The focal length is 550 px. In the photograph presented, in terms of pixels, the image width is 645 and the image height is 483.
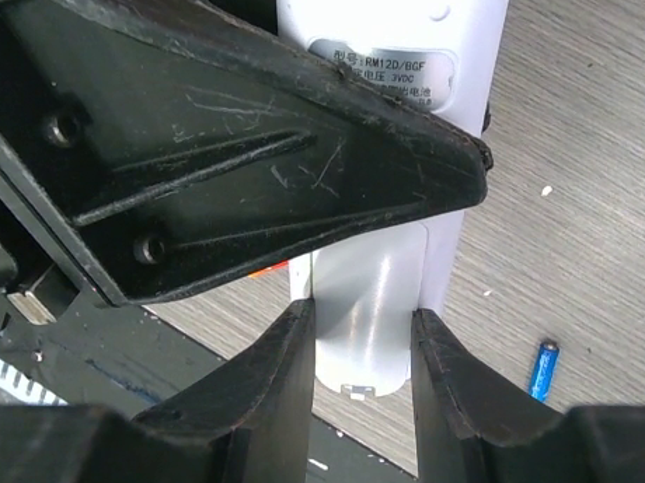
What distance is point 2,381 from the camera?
0.413 meters

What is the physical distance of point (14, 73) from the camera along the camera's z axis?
9.9 centimetres

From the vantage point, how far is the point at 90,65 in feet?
0.332

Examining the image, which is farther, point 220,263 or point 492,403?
point 220,263

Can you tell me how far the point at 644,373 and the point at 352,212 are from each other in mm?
237

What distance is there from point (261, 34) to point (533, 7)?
186 mm

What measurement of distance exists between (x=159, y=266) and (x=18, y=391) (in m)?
0.355

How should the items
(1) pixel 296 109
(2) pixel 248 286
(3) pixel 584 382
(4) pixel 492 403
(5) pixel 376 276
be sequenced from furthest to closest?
1. (2) pixel 248 286
2. (3) pixel 584 382
3. (5) pixel 376 276
4. (1) pixel 296 109
5. (4) pixel 492 403

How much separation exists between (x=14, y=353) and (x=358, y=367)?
0.335 meters

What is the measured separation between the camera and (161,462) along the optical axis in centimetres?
4.6

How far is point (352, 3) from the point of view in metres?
0.094

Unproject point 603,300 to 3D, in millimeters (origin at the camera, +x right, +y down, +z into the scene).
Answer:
(142, 30, 265)

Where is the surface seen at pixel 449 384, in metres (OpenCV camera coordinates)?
(0.021, 0.023, 0.087)

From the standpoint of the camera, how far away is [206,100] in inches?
4.03

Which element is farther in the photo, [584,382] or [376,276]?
[584,382]

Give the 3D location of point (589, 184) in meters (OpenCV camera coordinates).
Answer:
(0.127, -0.028, 0.251)

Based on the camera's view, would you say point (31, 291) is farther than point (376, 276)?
No

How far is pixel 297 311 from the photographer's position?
0.440 ft

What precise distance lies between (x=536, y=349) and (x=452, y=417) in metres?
0.237

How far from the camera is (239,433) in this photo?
6.1 centimetres

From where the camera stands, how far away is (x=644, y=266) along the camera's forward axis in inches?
10.01

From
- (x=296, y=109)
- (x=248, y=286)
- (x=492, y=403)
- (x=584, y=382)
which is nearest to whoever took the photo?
(x=492, y=403)

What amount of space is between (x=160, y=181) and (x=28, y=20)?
34 millimetres
